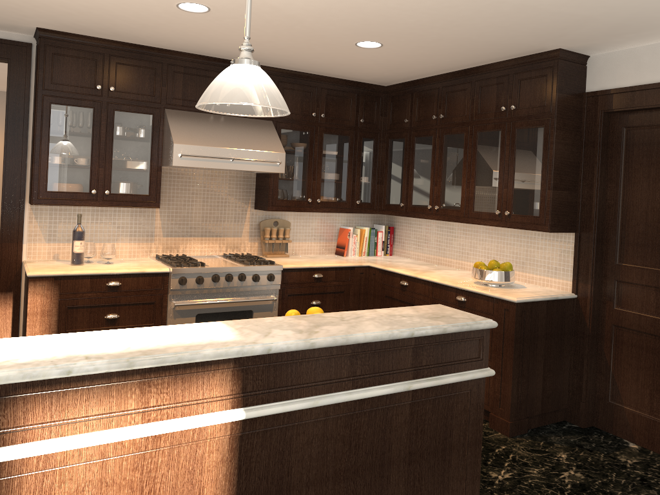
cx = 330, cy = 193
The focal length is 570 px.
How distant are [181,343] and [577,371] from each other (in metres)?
3.30

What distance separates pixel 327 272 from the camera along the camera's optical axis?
16.2 ft

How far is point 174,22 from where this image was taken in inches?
146

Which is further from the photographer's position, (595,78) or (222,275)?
(222,275)

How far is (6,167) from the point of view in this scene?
4205 mm

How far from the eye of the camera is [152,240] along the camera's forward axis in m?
4.77

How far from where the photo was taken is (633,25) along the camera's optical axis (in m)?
3.28

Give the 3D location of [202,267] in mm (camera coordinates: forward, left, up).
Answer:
(4298, 966, -560)

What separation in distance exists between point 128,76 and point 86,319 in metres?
1.82

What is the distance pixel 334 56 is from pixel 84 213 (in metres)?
2.32

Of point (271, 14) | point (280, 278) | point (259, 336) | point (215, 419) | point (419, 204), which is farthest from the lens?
point (419, 204)

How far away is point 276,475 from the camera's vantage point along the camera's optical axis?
1.73 metres

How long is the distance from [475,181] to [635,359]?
5.42 feet

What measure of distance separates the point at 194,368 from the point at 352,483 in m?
0.71

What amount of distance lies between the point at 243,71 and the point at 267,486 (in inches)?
50.7

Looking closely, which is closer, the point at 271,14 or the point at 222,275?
the point at 271,14

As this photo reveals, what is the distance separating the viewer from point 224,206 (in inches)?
200

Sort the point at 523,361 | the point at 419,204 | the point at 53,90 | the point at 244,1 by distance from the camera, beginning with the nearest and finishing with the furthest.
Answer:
the point at 244,1 < the point at 523,361 < the point at 53,90 < the point at 419,204

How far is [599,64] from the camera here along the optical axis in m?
3.95

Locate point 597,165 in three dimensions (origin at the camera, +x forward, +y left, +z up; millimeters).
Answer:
(3926, -1848, 196)

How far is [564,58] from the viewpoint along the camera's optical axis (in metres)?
3.91

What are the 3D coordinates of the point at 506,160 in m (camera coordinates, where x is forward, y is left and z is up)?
(4.24, -1.32, 0.25)

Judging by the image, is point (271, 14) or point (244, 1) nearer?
point (244, 1)
